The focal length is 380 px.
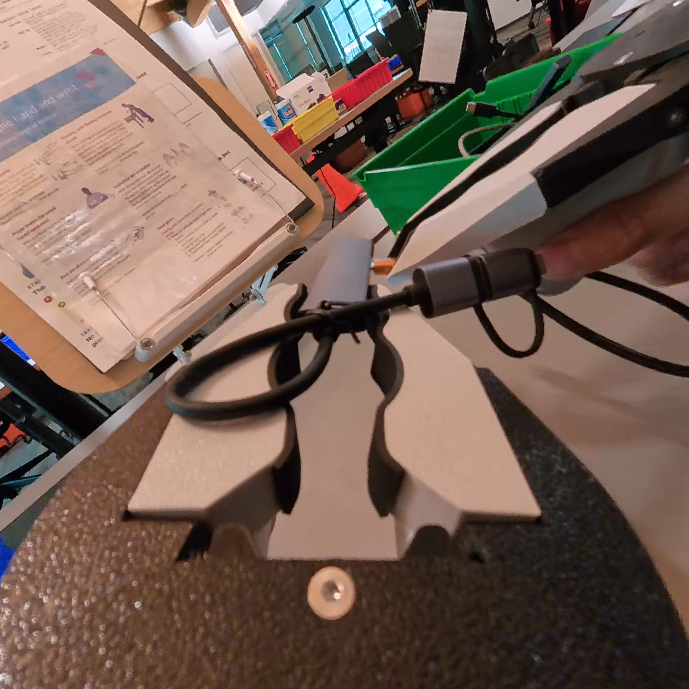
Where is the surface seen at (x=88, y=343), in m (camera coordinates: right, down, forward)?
(-0.235, -0.002, 0.341)

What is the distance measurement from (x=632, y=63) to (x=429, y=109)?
564.4cm

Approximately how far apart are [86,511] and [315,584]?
0.041 m

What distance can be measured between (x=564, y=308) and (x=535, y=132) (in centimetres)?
15.5

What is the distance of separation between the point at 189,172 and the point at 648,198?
0.411 m

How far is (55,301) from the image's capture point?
13.46 inches

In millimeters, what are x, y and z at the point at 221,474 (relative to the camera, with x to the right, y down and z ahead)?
(-23, 23, 70)

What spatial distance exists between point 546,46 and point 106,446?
18.062 feet

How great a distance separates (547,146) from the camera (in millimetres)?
131

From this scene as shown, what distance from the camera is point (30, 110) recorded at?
0.367 metres

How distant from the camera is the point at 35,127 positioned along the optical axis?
1.196ft

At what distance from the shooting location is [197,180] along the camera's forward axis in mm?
406

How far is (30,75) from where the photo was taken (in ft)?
1.228

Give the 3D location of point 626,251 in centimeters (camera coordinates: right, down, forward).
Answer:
(9.9, -3.3, 13.6)

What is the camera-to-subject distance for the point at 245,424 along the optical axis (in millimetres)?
80

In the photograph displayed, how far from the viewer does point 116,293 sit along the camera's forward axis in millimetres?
356

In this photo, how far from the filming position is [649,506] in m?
0.169
